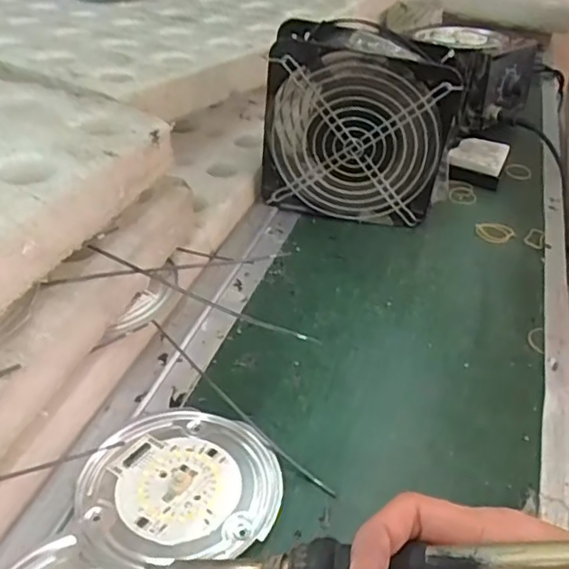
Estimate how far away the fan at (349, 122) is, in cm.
51.0
